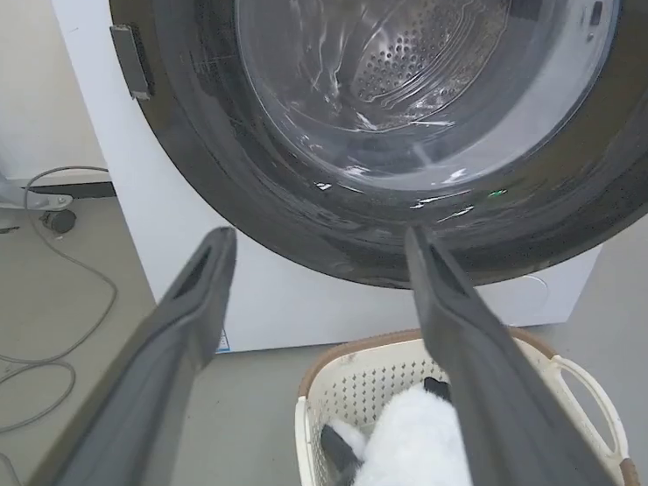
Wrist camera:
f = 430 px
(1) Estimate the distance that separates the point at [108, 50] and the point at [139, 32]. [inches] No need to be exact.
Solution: 2 in.
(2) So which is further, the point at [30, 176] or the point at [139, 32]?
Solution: The point at [30, 176].
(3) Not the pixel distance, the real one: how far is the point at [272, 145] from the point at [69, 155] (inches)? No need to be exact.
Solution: 32 in.
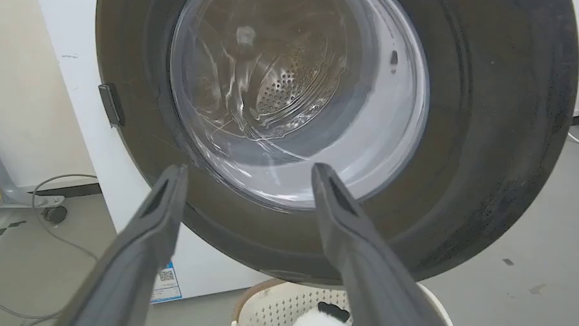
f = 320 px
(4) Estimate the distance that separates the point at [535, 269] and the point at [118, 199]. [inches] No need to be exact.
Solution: 36 in.
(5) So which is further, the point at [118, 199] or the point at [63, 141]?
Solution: The point at [63, 141].
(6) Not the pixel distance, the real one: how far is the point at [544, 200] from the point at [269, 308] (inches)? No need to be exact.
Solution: 35 in.
